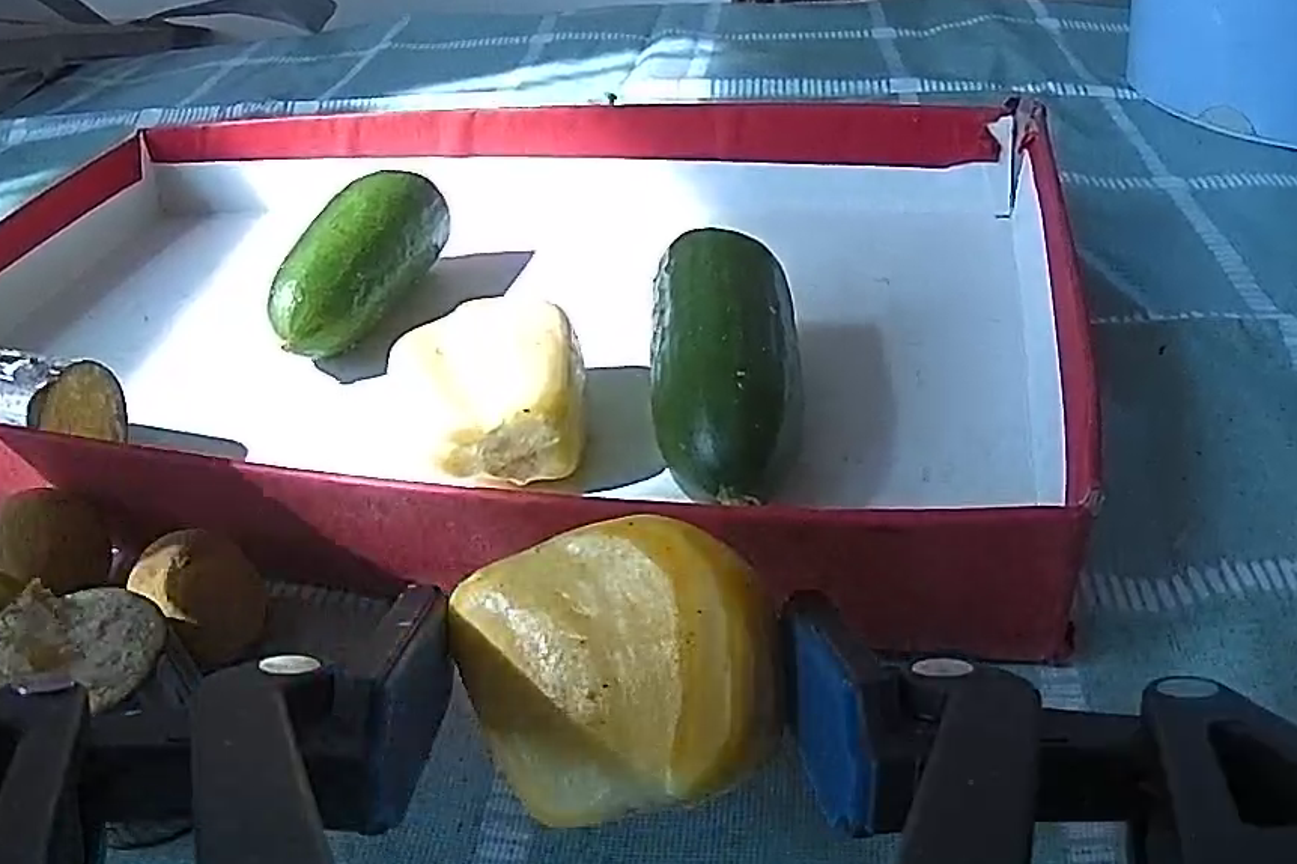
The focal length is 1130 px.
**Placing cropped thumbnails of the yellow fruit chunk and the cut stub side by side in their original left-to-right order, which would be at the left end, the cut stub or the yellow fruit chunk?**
the cut stub

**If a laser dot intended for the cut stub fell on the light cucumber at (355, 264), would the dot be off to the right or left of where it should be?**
right

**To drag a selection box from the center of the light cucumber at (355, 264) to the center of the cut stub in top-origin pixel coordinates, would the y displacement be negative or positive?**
positive

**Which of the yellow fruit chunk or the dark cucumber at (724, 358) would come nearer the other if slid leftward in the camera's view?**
the dark cucumber

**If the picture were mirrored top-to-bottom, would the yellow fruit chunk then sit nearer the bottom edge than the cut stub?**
yes

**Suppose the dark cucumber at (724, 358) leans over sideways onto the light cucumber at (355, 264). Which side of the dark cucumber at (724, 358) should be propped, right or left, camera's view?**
left

